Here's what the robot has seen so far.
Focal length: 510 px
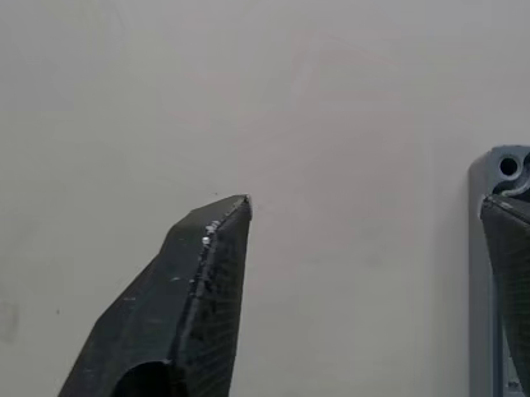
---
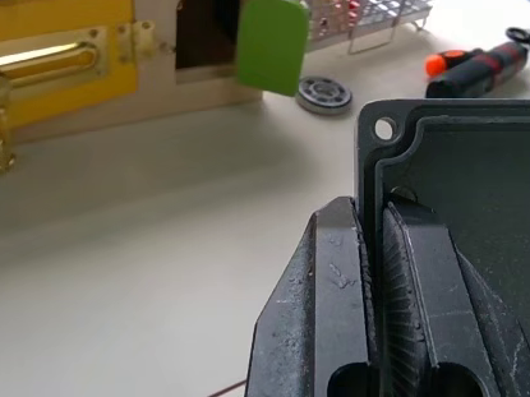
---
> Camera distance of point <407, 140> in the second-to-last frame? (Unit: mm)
140
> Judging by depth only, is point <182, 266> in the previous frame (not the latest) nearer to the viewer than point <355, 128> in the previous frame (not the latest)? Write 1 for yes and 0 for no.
1
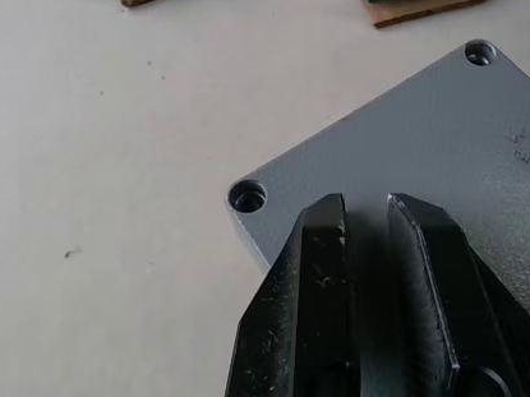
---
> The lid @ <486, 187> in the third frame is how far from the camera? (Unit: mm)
105
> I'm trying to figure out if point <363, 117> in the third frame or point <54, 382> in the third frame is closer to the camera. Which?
point <363, 117> in the third frame
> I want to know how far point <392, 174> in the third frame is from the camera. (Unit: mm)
108
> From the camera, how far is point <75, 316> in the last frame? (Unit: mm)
158
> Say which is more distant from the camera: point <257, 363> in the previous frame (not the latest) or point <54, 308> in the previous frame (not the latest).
point <54, 308> in the previous frame (not the latest)
